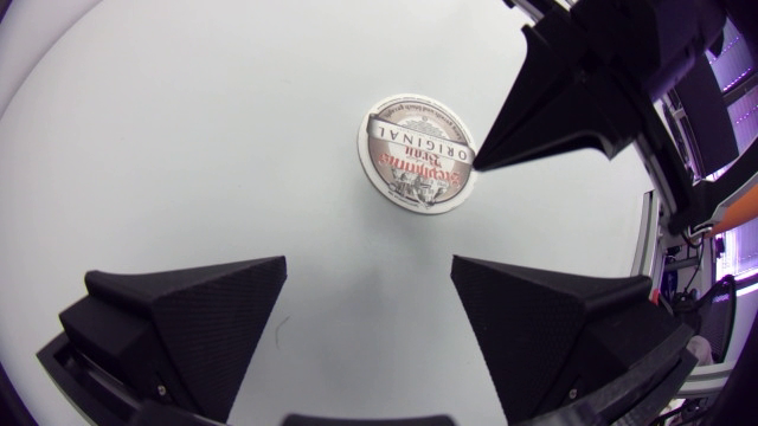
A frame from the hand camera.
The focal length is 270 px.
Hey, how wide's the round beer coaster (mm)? 99 mm
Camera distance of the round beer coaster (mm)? 200 mm
